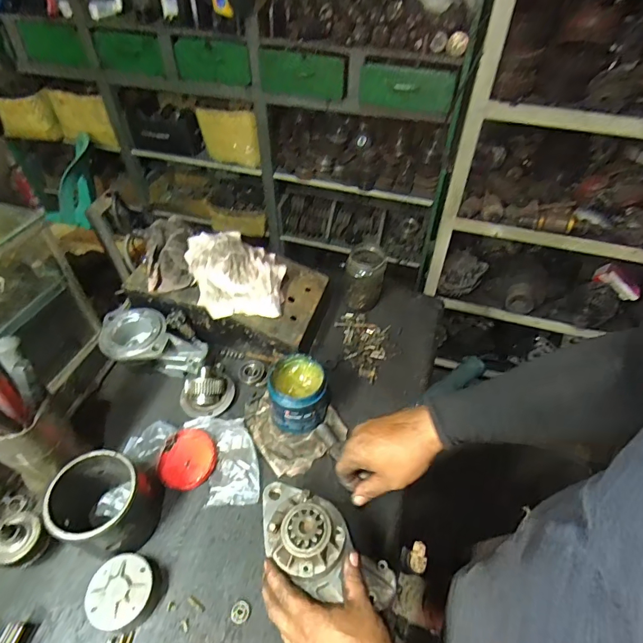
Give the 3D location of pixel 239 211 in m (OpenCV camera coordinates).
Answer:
(-0.332, -0.445, 1.681)

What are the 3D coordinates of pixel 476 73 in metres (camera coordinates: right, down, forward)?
(0.375, -0.600, 1.008)

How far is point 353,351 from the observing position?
0.801 meters

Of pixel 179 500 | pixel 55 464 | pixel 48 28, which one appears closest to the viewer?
pixel 55 464

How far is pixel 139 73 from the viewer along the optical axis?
4.637 ft

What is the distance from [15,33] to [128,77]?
42.6 centimetres

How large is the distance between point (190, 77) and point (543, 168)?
1.164 meters

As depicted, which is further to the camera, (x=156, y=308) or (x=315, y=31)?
(x=315, y=31)

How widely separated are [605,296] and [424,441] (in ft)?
3.703

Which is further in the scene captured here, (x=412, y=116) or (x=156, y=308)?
(x=412, y=116)

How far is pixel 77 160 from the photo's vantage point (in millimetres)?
1668

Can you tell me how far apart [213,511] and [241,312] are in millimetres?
315

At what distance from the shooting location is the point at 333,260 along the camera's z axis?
190.0 centimetres

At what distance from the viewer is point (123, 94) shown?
1.515 metres

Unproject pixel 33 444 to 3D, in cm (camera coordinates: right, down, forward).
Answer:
(-36.0, 15.4, 52.0)

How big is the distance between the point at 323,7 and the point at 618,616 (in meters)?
1.450

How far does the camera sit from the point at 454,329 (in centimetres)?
161.0

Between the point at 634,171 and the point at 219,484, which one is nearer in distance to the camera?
the point at 219,484

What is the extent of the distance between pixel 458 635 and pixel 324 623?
135 millimetres

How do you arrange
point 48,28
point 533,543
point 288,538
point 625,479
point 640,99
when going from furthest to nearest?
1. point 48,28
2. point 640,99
3. point 288,538
4. point 533,543
5. point 625,479

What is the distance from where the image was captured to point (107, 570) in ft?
1.742

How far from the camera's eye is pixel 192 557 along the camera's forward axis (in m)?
0.572

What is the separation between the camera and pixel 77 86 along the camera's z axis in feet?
5.447
